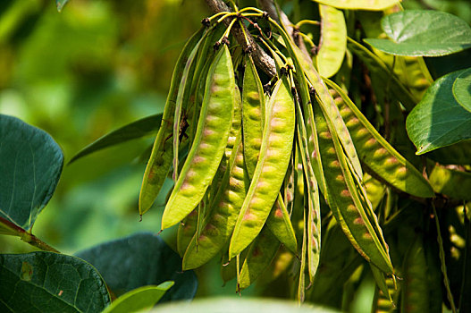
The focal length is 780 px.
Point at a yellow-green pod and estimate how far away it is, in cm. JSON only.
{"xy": [164, 134], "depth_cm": 32.8}
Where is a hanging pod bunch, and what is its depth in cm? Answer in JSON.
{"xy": [268, 157], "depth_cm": 31.1}
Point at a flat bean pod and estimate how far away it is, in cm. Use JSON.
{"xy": [255, 145], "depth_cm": 31.8}
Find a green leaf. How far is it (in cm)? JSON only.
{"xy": [141, 266], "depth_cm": 43.5}
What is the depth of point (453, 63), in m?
0.534
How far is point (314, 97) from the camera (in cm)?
32.3
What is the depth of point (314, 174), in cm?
31.6
